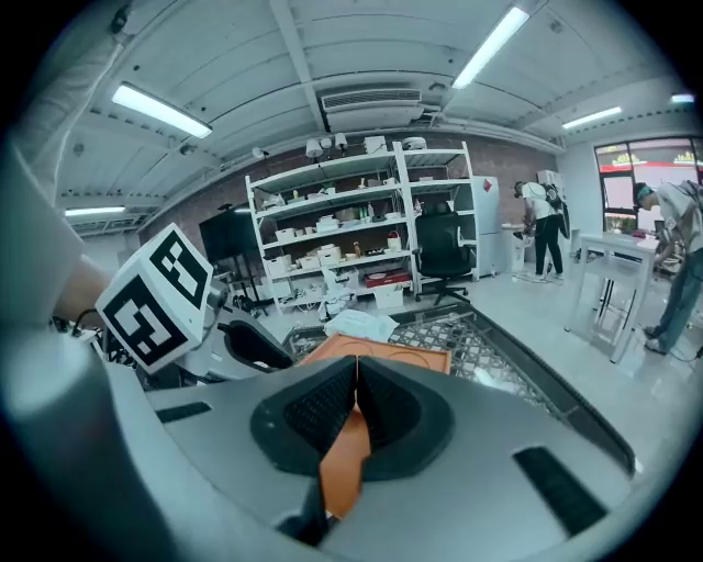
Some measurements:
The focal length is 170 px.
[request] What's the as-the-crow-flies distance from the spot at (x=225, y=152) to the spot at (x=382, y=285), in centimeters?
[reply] 366.5 cm or so.
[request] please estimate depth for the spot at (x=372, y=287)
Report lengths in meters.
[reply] That's 2.256 m.
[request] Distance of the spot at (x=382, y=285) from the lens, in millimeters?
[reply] The camera is 2220 mm from the spot at (x=382, y=285).
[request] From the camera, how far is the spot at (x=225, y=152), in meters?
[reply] It's about 2.132 m away.
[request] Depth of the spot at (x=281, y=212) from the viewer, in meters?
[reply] The spot at (x=281, y=212) sits about 2.027 m away.
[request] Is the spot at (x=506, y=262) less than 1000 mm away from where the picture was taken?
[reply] No.
